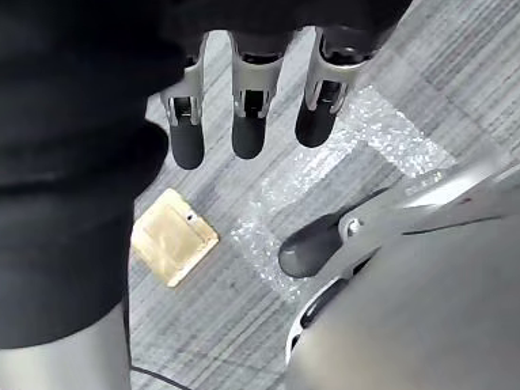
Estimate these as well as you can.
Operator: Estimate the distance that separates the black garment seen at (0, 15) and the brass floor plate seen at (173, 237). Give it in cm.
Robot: Approximately 60.1 centimeters.
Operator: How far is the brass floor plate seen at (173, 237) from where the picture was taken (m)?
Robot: Close to 0.632 meters.
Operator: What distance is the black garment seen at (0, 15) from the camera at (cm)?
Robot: It's 3.7 centimeters away.
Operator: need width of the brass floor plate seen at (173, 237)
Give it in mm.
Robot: My estimate is 113 millimeters.
